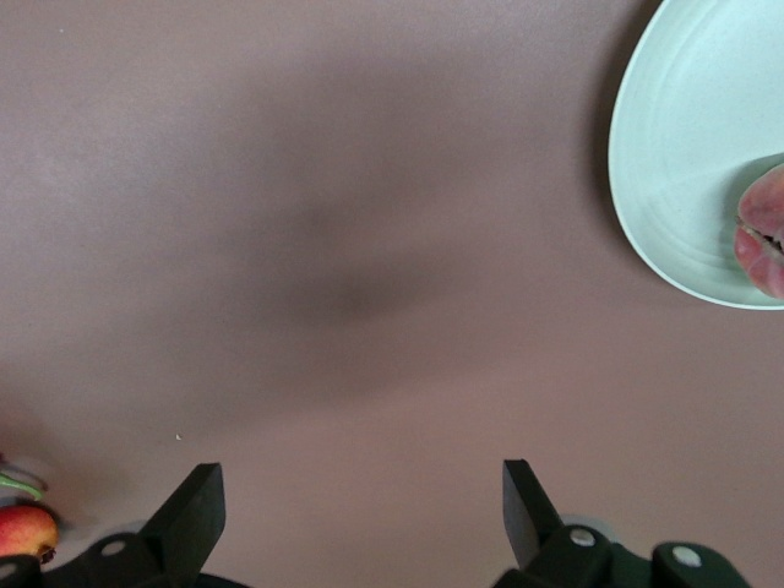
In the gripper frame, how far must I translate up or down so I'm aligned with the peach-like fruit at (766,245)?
up: 0.076 m
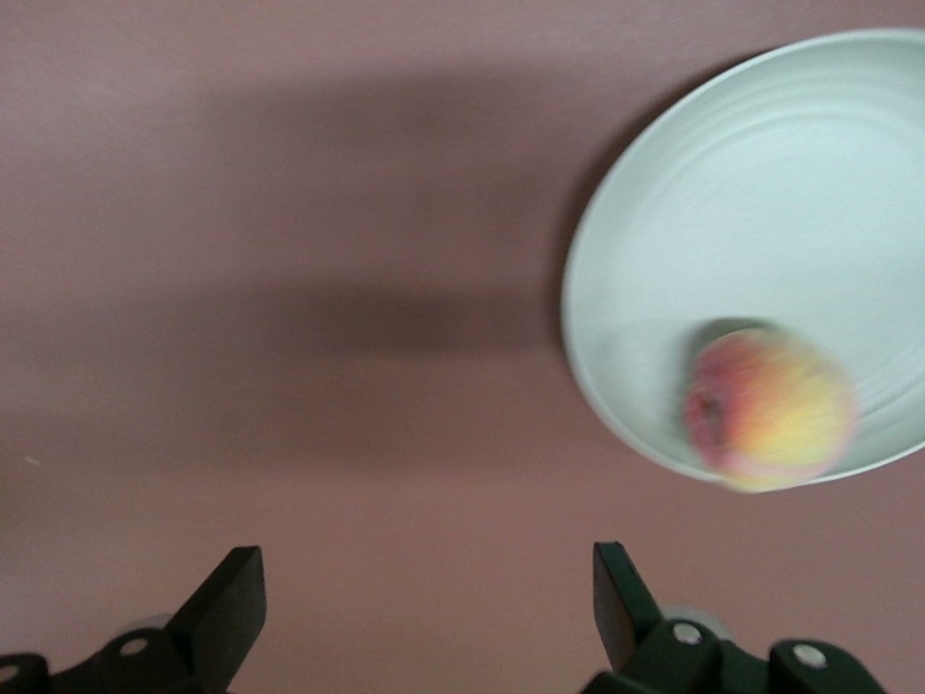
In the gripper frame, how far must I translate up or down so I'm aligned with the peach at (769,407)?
up: 0.022 m
